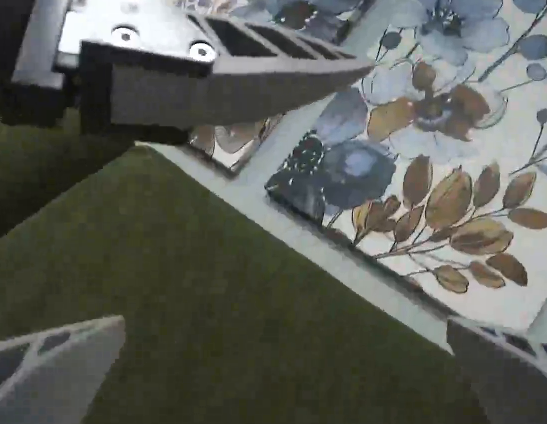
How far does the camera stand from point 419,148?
1035 millimetres

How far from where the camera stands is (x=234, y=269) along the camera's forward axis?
26.09 inches

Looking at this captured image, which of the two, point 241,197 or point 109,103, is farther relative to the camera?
point 241,197

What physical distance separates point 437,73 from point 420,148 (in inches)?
7.74

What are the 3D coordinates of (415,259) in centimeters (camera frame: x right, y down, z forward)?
(28.1, 9.5, 95.8)

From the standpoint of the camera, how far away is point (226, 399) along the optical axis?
21.52 inches

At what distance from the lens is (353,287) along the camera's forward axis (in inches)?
38.96

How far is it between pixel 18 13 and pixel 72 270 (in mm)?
603

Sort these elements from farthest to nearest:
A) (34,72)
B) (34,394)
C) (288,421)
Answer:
(288,421)
(34,72)
(34,394)

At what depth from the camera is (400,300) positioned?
0.95 metres

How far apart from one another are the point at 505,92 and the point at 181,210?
75.4 centimetres

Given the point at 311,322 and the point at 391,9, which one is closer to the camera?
the point at 311,322

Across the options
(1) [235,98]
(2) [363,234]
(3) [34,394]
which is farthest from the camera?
(2) [363,234]

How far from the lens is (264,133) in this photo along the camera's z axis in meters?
1.17

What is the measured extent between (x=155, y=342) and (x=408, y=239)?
576mm

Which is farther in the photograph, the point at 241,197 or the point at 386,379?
the point at 241,197

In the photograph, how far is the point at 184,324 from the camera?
0.60 m

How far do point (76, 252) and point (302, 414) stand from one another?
1.256 ft

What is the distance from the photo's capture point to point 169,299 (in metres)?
0.63

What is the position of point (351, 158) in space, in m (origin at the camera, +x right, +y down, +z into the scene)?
(0.173, -0.118, 1.071)

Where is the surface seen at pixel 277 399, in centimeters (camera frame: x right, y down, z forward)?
(0.4, 21.1, 54.6)

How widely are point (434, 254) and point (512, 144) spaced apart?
29.1cm

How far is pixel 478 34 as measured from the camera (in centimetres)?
108.9
